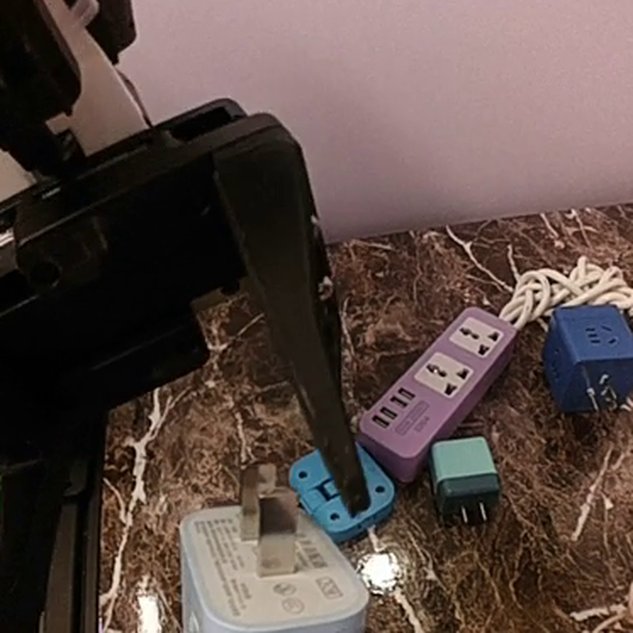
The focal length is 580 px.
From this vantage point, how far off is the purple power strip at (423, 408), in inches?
approx. 16 in
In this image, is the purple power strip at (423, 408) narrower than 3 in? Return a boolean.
true
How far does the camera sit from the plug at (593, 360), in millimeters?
approx. 372 mm
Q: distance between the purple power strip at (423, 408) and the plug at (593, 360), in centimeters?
approx. 13 cm
